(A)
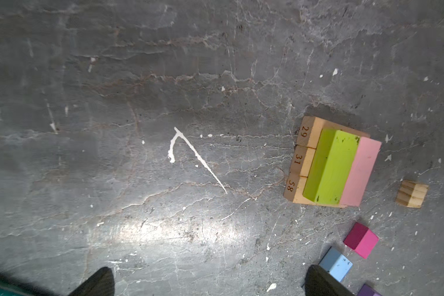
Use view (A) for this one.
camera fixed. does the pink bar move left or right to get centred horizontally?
left
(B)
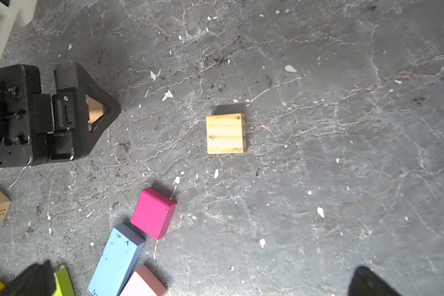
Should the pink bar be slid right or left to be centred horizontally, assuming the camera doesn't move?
right
